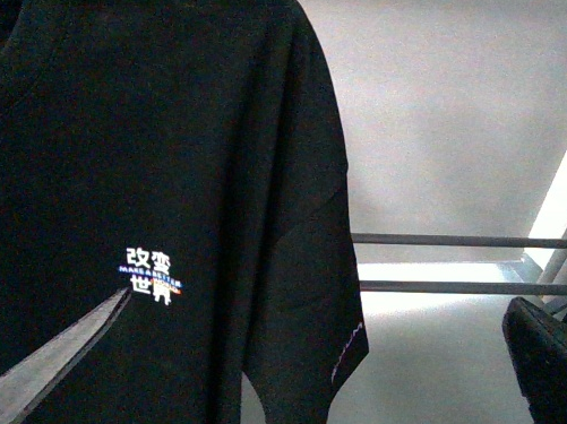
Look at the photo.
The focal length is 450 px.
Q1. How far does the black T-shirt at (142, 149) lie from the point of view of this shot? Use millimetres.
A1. The black T-shirt at (142, 149) sits about 269 millimetres away.

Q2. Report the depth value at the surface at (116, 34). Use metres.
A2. I'd estimate 0.230 metres.

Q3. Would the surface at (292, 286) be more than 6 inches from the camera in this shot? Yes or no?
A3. Yes.

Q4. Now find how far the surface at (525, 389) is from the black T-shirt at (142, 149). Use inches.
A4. Best guess: 9.2 inches.

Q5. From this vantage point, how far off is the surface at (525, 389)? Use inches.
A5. Roughly 3.6 inches.

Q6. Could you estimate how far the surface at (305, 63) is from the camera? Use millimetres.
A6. 269 millimetres or so.

